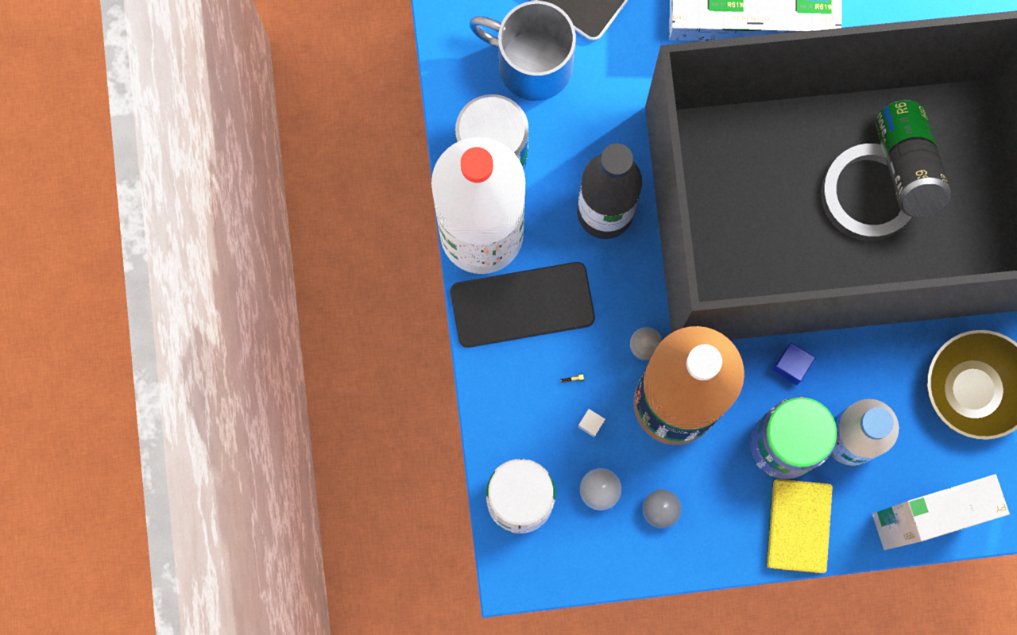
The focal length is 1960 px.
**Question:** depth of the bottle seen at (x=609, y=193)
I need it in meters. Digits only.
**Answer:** 1.91

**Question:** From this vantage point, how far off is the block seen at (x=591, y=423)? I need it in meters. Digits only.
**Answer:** 2.02

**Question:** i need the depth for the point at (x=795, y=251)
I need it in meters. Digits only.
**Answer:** 2.07

